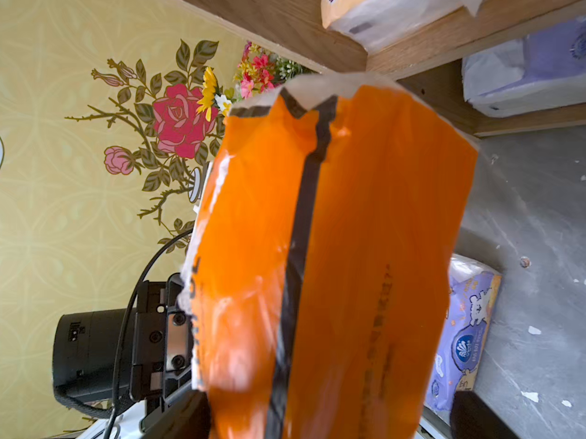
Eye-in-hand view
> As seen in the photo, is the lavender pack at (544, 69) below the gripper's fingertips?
no
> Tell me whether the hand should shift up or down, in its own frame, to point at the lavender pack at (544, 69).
up
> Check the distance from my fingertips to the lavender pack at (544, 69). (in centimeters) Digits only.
26.0
